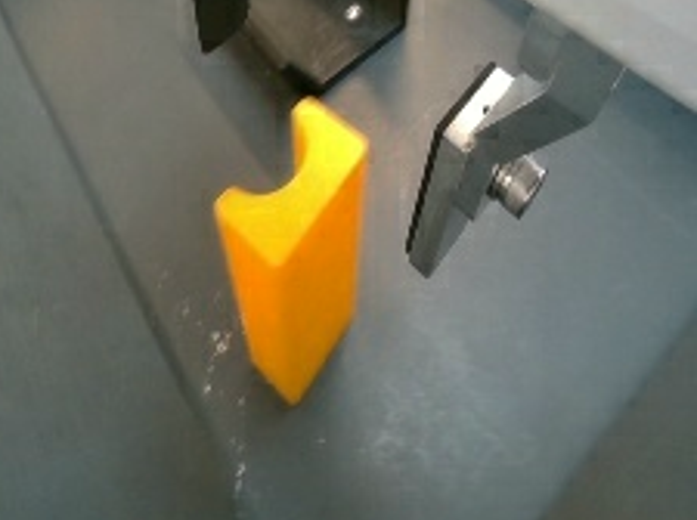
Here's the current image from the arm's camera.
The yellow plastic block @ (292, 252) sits 150 millimetres from the camera.
